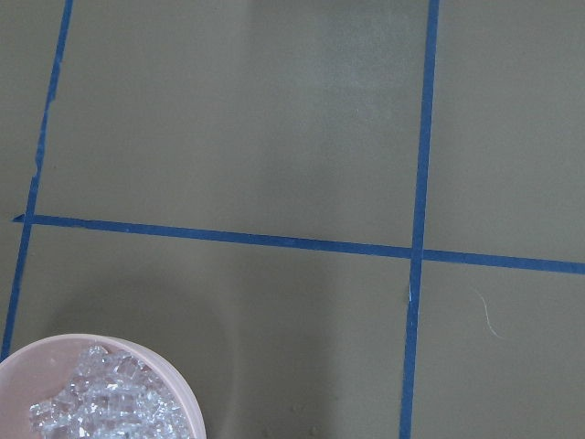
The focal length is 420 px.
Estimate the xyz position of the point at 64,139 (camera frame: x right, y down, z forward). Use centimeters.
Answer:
(-25.0, -8.6, 46.0)

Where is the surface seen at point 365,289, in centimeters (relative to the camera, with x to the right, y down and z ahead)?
(6.8, 6.8, 40.1)

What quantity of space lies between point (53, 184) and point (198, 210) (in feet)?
0.545

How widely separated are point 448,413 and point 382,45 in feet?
1.176

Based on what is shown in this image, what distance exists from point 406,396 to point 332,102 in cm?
29.0

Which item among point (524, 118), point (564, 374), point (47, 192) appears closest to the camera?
point (564, 374)

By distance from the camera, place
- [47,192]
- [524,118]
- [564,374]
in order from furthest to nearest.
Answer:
[47,192] > [524,118] > [564,374]

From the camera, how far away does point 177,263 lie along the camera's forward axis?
42.6cm

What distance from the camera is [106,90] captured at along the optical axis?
46.1cm

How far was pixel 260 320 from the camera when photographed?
0.409 meters

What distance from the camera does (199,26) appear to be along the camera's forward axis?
0.458 m

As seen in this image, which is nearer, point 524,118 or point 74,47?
point 524,118

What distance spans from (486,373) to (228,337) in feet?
0.788

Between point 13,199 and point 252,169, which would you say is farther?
point 13,199

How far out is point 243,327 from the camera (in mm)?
410

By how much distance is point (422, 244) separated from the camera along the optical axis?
1.312ft

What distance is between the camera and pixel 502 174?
399mm

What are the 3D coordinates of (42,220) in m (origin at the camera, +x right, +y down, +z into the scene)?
(-0.268, 0.003, 0.451)

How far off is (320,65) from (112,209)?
0.263 meters

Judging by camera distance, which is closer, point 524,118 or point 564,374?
point 564,374

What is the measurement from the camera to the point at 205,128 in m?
0.442

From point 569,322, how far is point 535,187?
124mm

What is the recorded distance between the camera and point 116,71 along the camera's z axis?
0.463 m
